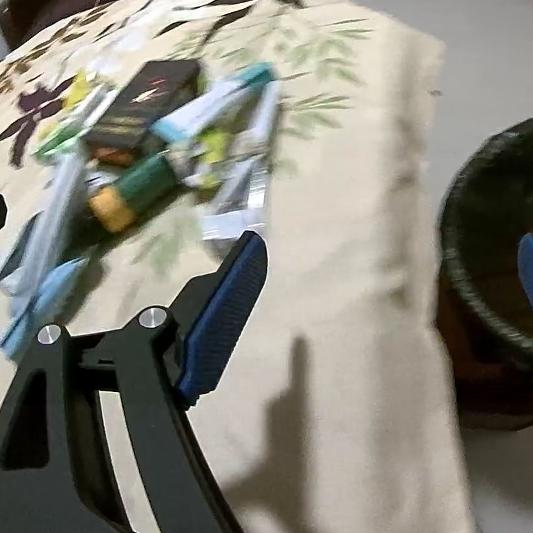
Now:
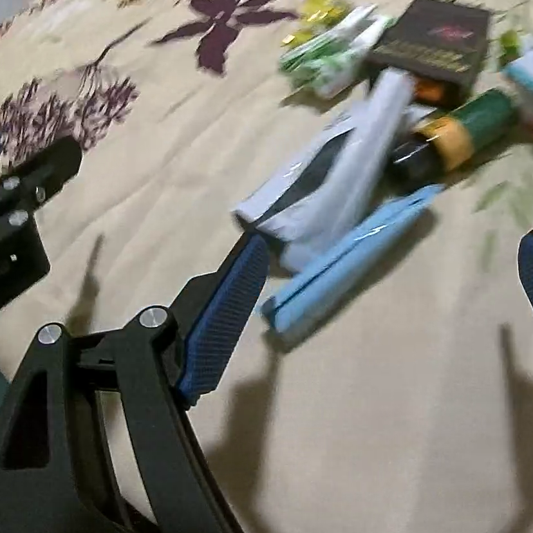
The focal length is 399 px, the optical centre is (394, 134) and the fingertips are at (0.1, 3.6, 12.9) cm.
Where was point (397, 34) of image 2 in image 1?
[112, 108]
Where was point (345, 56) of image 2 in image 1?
[75, 139]
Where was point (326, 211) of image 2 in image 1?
[27, 274]
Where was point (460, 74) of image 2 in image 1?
[137, 139]
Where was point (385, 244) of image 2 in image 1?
[57, 296]
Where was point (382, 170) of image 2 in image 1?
[68, 238]
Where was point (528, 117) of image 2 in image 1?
[179, 168]
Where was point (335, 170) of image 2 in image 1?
[30, 245]
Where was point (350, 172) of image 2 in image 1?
[38, 245]
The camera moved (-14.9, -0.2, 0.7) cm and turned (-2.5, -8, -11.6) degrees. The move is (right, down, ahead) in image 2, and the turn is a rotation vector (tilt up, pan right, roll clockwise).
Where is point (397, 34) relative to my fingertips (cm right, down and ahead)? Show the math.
Match in image 1: (112, 108)
Lens distortion: too large to triangulate
Depth by eye ≈ 22.8 cm
Right of the camera ≈ 0.2 cm
Down from the camera ≈ -5.9 cm
Offset = (right, down, depth) - fingertips = (0.2, -5.9, 22.8) - (0.1, 3.6, 12.9) = (0.1, -9.5, 9.9) cm
Between the fingers? no
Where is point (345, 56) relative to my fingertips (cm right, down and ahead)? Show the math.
Match in image 1: (75, 139)
Lens distortion: too large to triangulate
Depth by eye ≈ 21.8 cm
Right of the camera = (x - centre x) · depth / focal length = (345 - 394) · 21.8 / 399 = -2.7 cm
Down from the camera = (y - centre y) · depth / focal length = (56 - 134) · 21.8 / 399 = -4.3 cm
Offset = (right, down, depth) - fingertips = (-2.7, -4.3, 21.8) - (0.1, 3.6, 12.9) = (-2.8, -7.9, 8.9) cm
Between the fingers? no
